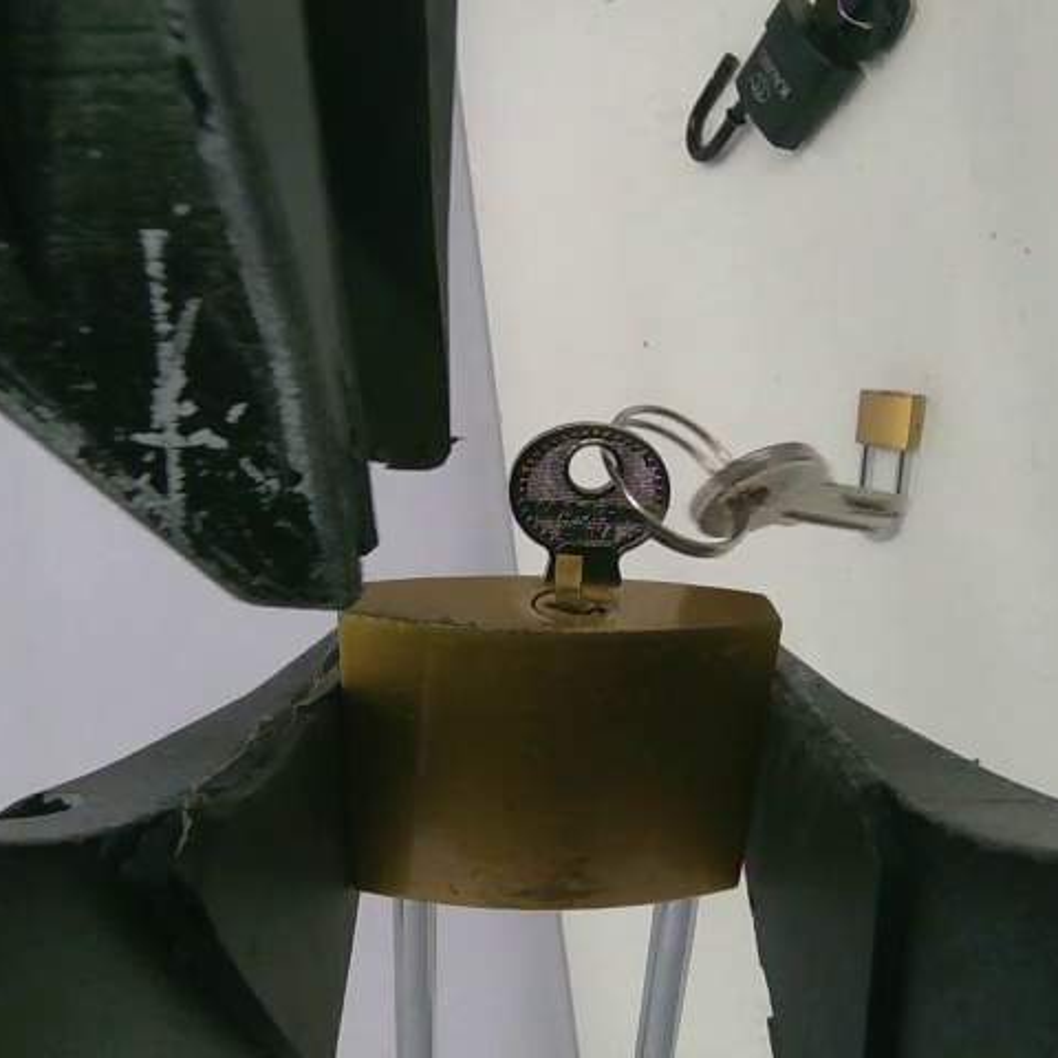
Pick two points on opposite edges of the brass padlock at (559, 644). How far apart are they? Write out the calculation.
Physical span: about 6.1 cm
Endpoints: (559, 433), (559, 907)
Span in the image = 907 - 433 = 474 px
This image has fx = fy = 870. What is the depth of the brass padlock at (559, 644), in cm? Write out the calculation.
Depth = focal length * physical span / span in the image = 870 * 6.1 / 474 = 11.2 cm
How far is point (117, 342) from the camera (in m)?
0.067
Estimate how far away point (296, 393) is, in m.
0.070
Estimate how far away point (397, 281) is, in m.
0.105
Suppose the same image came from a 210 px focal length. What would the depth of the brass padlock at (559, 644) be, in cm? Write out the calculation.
Depth = focal length * physical span / span in the image = 210 * 6.1 / 474 = 2.7 cm
